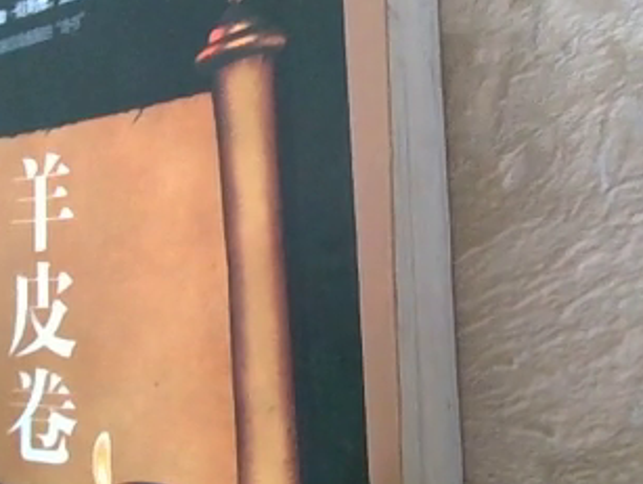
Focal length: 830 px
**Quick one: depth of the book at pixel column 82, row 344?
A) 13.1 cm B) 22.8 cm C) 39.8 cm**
A)

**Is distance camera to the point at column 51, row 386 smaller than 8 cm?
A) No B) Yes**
A)

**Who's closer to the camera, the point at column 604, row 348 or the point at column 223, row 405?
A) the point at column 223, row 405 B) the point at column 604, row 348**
B)

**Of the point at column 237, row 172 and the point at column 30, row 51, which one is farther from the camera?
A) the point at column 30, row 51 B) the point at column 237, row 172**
A)

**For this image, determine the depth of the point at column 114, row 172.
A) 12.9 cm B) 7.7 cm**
A)

